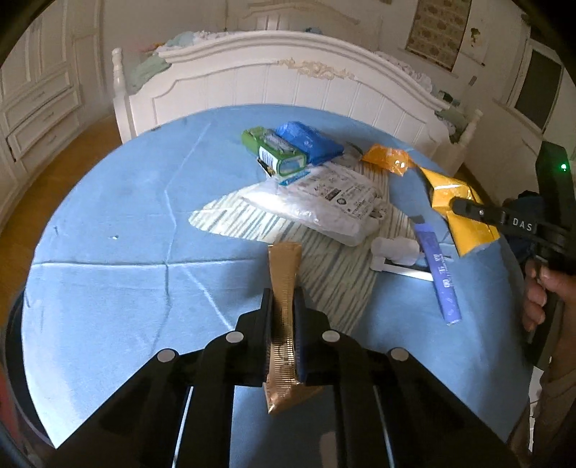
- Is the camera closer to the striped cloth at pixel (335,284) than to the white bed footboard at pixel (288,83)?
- yes
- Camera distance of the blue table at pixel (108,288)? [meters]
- Approximately 0.112m.
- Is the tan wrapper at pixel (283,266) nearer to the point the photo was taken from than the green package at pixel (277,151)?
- yes
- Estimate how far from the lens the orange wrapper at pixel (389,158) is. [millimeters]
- Depth: 235mm.
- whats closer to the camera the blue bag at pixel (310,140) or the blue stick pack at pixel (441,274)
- The blue stick pack is the nearer one.
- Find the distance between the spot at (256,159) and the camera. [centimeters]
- About 21.7cm from the camera.
